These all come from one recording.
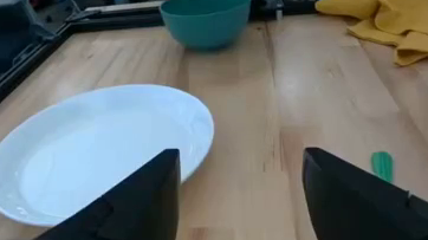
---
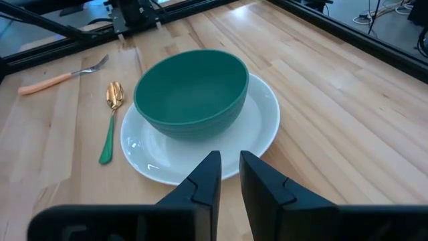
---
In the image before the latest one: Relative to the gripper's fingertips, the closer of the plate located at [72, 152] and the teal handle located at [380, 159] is the teal handle.
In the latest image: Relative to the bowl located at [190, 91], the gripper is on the right.
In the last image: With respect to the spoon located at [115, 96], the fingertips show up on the right side of the frame.
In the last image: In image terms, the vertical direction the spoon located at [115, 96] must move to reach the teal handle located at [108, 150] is down.
